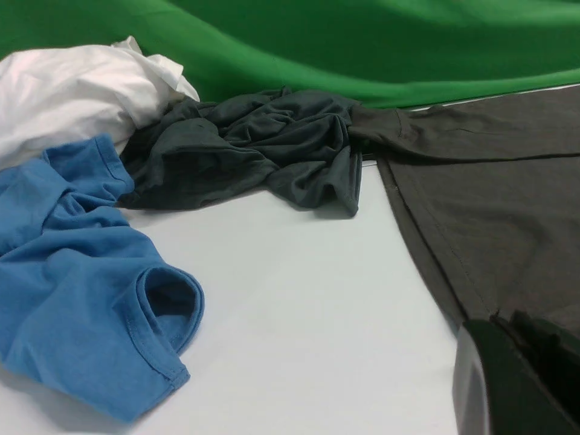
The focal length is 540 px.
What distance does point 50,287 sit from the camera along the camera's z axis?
0.37 m

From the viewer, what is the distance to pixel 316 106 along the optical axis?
1.831ft

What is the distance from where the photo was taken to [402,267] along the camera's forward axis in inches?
15.88

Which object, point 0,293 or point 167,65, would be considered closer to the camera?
point 0,293

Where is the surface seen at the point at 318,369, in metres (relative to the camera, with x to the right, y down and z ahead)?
(0.017, 0.093, 0.333)

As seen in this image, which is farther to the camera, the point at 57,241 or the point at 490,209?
the point at 490,209

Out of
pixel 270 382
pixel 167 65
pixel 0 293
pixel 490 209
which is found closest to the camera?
pixel 270 382

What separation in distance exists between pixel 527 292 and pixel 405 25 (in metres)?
0.37

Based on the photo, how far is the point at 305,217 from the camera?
0.48 meters

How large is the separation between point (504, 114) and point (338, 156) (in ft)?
0.69

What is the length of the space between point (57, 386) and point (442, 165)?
1.247ft

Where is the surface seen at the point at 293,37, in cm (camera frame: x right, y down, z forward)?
(0.4, -20.1, 61.1)

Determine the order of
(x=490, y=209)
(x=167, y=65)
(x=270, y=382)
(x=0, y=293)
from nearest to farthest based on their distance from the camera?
(x=270, y=382)
(x=0, y=293)
(x=490, y=209)
(x=167, y=65)

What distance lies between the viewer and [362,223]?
46.1 cm

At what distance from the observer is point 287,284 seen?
1.331 ft

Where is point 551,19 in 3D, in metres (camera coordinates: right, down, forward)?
(0.298, -0.225, 0.624)

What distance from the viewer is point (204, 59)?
0.61 meters

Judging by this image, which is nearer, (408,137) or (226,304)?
(226,304)

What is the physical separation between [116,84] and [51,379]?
0.29 metres

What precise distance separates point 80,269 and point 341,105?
32.1cm

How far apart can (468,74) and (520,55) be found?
62 millimetres

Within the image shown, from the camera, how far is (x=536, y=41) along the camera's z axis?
2.079 ft

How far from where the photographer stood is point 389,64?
63.2cm
